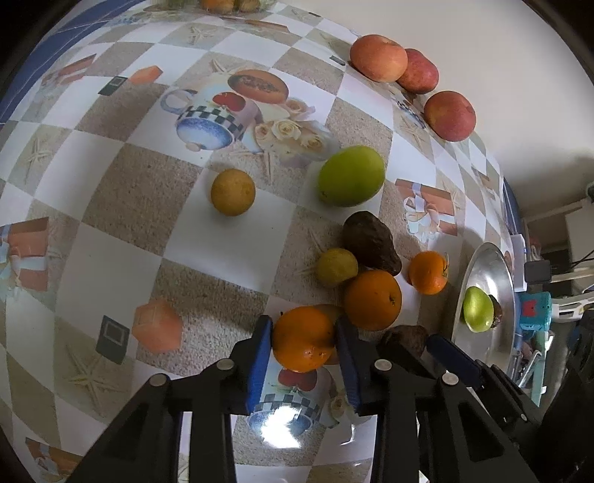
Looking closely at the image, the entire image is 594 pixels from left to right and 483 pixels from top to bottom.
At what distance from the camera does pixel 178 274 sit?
0.114m

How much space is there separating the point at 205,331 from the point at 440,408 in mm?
117

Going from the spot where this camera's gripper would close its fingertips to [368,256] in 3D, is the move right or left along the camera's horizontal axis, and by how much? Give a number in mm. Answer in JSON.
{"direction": "right", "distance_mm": 42}

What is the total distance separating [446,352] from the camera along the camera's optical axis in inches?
5.38

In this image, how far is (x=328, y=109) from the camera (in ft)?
0.546

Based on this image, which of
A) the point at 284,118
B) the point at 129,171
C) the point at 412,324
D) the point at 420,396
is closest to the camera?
the point at 420,396

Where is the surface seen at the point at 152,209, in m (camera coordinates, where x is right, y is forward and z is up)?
(-0.088, 0.111, 0.030)

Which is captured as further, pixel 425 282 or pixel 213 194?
pixel 425 282

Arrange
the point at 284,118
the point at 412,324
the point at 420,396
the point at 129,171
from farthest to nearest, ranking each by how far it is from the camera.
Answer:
1. the point at 412,324
2. the point at 284,118
3. the point at 129,171
4. the point at 420,396

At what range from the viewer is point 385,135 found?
18.6 centimetres

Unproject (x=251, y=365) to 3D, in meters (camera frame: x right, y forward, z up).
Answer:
(-0.019, 0.080, -0.040)

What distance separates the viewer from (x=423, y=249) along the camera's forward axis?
191mm

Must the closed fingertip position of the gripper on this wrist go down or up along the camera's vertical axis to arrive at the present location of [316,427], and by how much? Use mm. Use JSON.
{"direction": "down", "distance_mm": 82}

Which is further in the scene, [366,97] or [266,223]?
[366,97]

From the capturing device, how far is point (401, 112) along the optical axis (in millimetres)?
210

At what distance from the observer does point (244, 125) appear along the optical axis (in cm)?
13.9

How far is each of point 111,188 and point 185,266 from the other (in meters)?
0.075

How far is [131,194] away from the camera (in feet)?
0.350

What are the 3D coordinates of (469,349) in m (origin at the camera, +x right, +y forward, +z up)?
(0.213, 0.214, -0.111)

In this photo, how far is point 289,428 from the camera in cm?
12.2

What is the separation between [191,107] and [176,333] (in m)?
0.154

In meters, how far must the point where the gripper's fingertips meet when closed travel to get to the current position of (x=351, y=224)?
0.066

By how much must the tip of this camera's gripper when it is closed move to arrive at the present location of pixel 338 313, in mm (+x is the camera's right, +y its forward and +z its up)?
(25, 17, 0)

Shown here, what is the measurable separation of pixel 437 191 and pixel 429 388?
0.210 meters

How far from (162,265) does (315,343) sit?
0.093 meters

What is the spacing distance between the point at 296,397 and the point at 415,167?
0.228 meters

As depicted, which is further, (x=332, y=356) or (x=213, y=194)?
(x=332, y=356)
